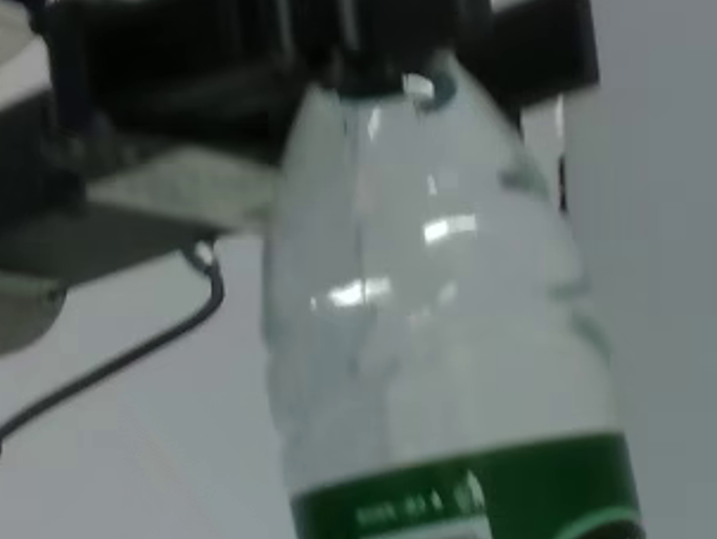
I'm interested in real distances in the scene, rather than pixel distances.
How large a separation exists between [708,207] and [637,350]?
0.330ft

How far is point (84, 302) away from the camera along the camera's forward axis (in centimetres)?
74.0

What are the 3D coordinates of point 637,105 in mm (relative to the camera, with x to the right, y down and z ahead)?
(147, -86, 758)

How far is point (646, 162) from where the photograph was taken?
75.1 cm

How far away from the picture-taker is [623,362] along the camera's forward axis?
78.3 centimetres

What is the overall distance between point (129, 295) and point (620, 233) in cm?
26.4

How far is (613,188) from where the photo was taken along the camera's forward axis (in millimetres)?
784

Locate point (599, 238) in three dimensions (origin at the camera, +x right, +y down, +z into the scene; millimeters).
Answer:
(135, -17, 799)

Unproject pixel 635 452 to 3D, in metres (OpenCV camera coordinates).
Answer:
(0.152, 0.100, 0.779)

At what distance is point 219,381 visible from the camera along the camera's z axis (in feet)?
2.504

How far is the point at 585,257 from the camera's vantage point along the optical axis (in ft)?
2.668

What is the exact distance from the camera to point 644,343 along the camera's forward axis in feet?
2.501

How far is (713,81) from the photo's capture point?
2.285 feet

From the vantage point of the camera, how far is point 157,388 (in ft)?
2.468
